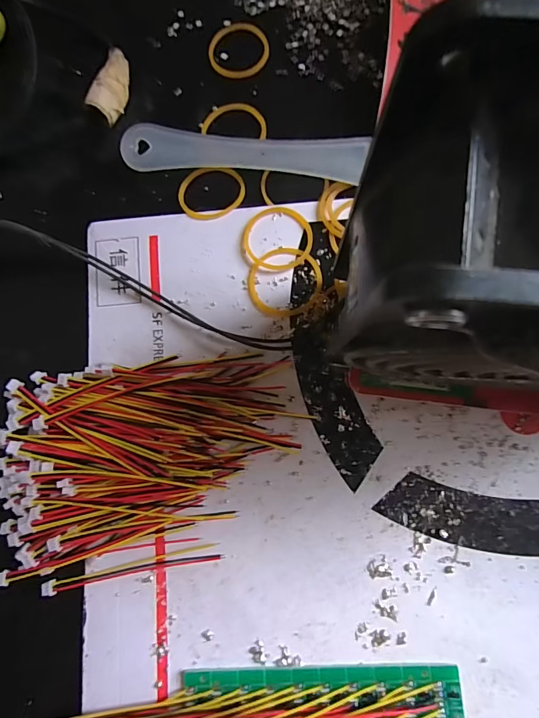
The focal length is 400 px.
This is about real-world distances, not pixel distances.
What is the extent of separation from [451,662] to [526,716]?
2.9cm

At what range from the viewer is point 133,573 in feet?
0.523

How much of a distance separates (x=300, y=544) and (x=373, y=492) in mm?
35

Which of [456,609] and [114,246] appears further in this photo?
[114,246]

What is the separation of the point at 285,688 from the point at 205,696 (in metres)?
0.029

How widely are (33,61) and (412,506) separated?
266 mm

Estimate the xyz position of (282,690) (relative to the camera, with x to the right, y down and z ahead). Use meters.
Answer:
(0.005, 0.121, 0.147)

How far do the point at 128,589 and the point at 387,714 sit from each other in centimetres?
10.5

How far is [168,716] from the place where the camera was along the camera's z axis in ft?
0.483

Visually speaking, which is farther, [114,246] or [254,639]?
[114,246]

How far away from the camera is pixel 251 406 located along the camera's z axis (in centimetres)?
16.1

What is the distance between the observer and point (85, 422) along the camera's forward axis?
0.521 feet

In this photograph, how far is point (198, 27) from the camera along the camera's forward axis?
201mm

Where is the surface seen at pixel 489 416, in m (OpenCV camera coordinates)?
(0.087, 0.023, 0.160)

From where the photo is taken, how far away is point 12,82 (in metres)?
0.195

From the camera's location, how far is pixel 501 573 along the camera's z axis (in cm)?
15.1

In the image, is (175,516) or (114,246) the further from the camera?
(114,246)

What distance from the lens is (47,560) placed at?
15.8 cm

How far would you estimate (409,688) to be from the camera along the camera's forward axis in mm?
145

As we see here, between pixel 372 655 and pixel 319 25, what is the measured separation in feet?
0.907

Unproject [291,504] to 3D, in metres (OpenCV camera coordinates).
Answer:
(0.009, 0.057, 0.157)
